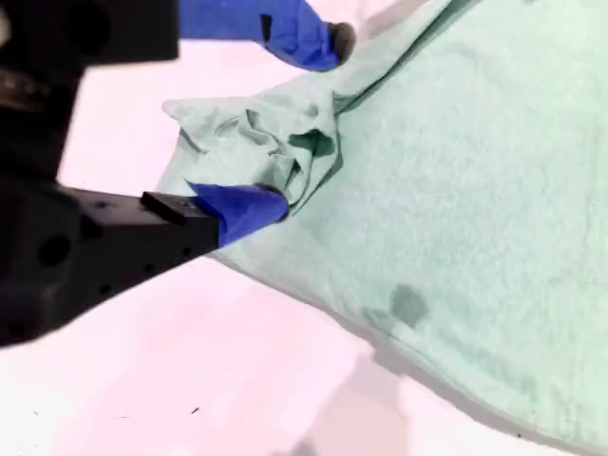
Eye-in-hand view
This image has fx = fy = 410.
The picture puts pixel 516,225 at a depth of 14.2 cm.
Relative to the camera, pixel 493,432 sits at a depth of 13.4 cm.
The camera is separated from pixel 519,226 by 14.2 cm.
Relative to the camera, pixel 546,223 sits at a depth of 14.2 cm.
Pixel 448,390 lies at roughly 14.6 cm from the camera.
In camera coordinates, pixel 438,442 has a depth of 14.2 cm.
A string stretched from pixel 438,442 to pixel 448,390 would measure 1.8 cm.
Pixel 484,272 appears at a camera distance of 14.0 cm.
